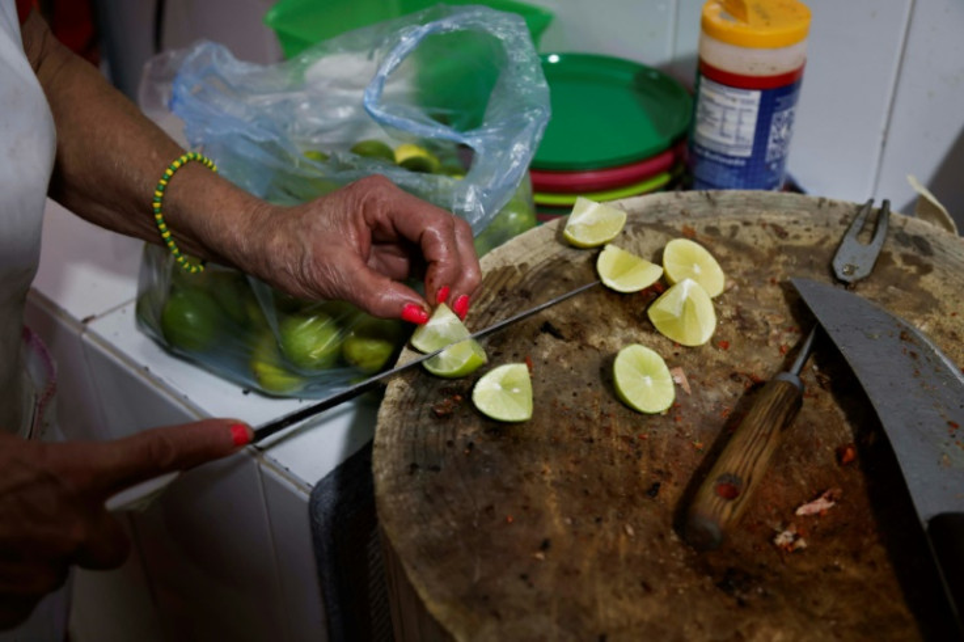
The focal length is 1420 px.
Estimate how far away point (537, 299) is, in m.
0.98
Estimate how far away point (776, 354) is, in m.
0.95
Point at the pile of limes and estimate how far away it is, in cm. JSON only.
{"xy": [266, 343], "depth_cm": 104.6}
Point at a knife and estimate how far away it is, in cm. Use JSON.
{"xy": [397, 368], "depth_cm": 91.3}
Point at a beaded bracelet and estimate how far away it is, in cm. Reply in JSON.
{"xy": [160, 203], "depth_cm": 101.0}
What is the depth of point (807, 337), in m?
0.94
